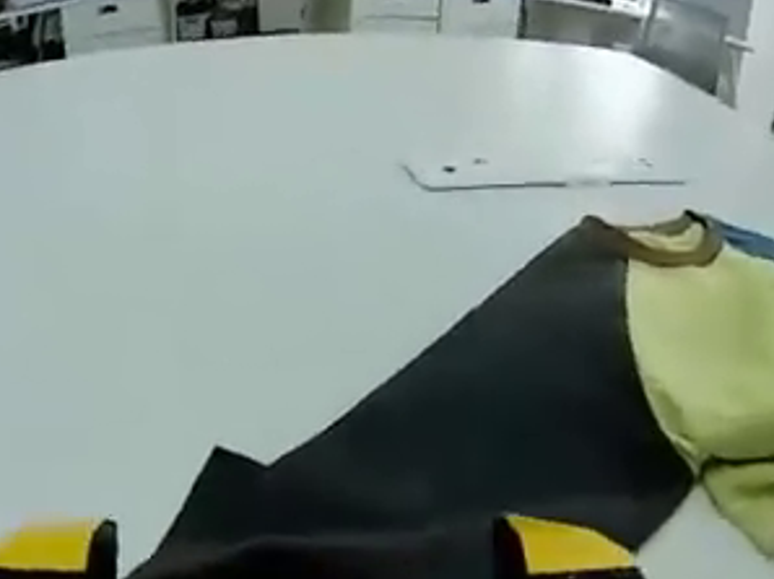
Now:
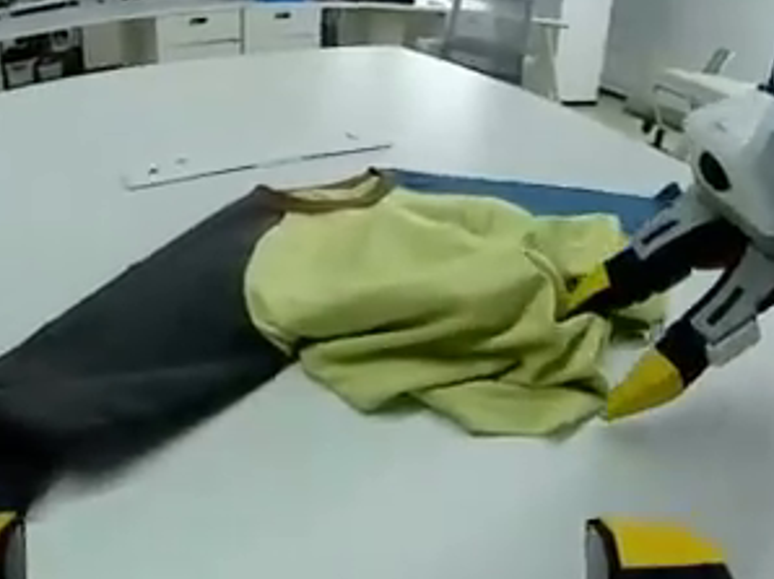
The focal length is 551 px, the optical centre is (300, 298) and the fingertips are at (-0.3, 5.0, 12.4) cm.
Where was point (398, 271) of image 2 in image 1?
out of view
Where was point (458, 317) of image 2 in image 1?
out of view
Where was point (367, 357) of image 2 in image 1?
[772, 488]
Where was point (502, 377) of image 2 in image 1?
out of view
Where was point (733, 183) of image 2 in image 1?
out of view
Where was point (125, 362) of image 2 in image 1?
[504, 474]
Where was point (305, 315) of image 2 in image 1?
[723, 430]
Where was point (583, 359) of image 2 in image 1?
out of view
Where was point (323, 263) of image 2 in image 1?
[717, 353]
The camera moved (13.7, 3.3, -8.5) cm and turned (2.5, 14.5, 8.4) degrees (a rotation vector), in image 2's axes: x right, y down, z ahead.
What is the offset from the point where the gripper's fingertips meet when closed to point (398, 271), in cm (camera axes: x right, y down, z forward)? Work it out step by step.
Match in image 1: out of view, so can't triangulate
Estimated depth ≈ 32.0 cm
Right of the camera = (x - centre x) × depth / focal length = (398 - 300) × 32.0 / 551 = 5.7 cm
Down from the camera = (y - centre y) × depth / focal length = (271 - 298) × 32.0 / 551 = -1.6 cm
From the fingertips = (right, down, depth) - fingertips = (5.7, -1.6, 32.0) - (-0.3, 5.0, 12.4) = (6.0, -6.6, 19.6) cm
Between the fingers? no
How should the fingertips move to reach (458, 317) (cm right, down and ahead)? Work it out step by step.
Match in image 1: out of view, so can't triangulate
Estimated depth ≈ 28.4 cm
Right of the camera ≈ 8.4 cm
Down from the camera ≈ 1.0 cm
From the fingertips = (right, down, depth) - fingertips = (8.4, 1.0, 28.4) - (-0.3, 5.0, 12.4) = (8.7, -4.0, 16.0) cm
Between the fingers? no
